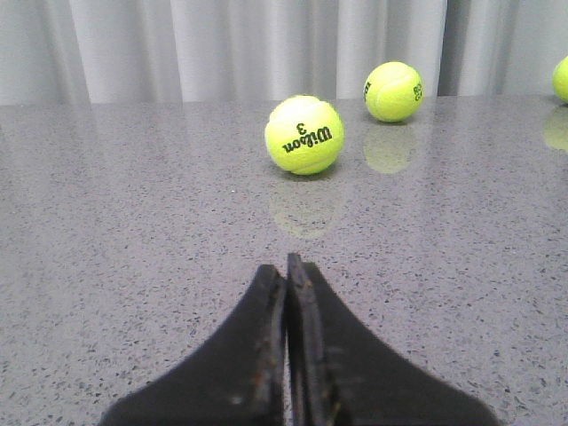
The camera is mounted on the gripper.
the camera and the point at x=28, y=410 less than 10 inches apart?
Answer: yes
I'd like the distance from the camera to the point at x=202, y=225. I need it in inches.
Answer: 11.6 inches
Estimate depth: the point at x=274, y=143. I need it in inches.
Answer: 13.2 inches
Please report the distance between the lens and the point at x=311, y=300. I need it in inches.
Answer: 3.6 inches
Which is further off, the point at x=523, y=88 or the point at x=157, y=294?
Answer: the point at x=523, y=88
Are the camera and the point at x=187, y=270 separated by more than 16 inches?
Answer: no
